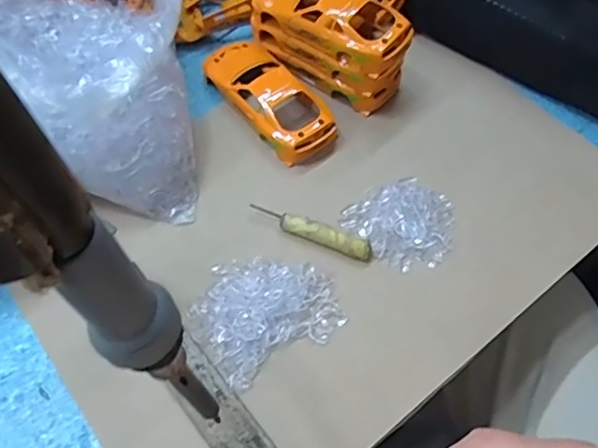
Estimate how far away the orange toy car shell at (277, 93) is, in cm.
45.5
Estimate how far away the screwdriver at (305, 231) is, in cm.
40.3
